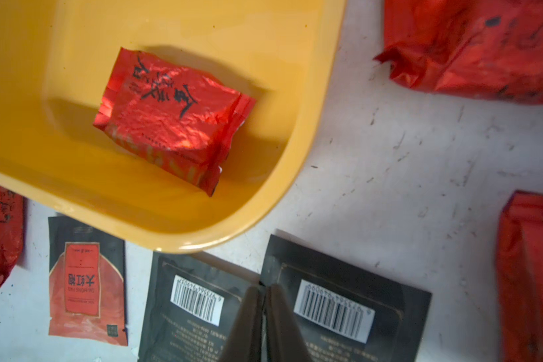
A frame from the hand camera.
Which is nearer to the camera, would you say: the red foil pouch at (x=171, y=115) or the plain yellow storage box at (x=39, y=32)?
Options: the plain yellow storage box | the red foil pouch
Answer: the red foil pouch
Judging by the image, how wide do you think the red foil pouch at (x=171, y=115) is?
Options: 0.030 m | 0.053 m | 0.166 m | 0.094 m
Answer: 0.053 m
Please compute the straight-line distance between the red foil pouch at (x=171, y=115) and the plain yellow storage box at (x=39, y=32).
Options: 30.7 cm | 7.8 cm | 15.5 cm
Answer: 15.5 cm
